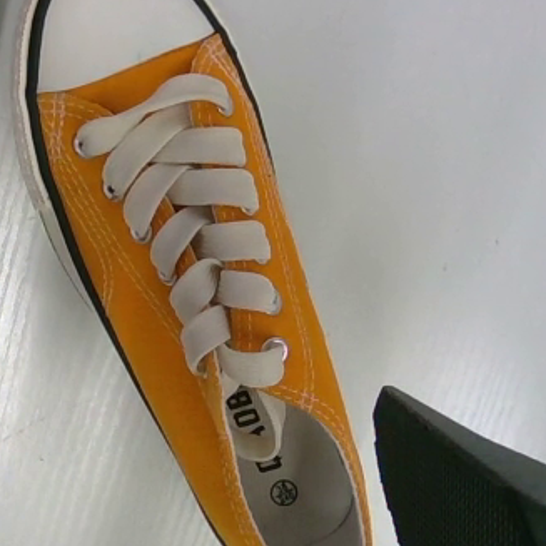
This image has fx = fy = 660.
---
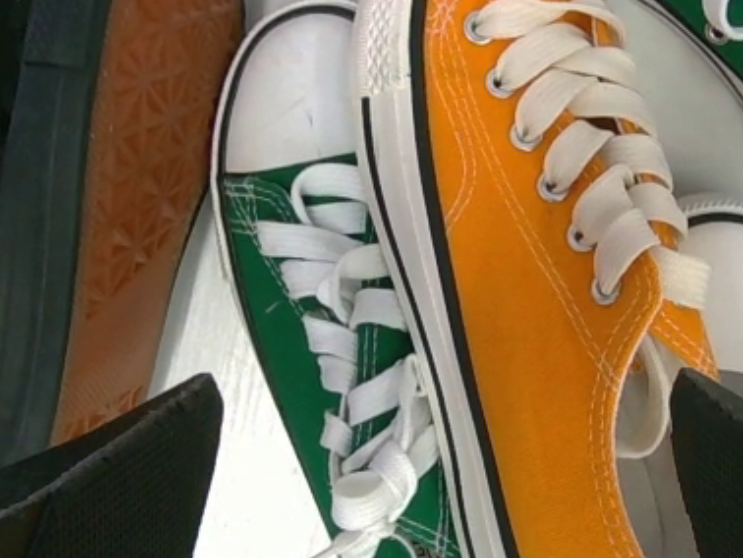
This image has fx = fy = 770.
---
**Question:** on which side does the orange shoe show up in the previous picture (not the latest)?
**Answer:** Left.

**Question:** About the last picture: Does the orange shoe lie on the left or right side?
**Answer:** Right.

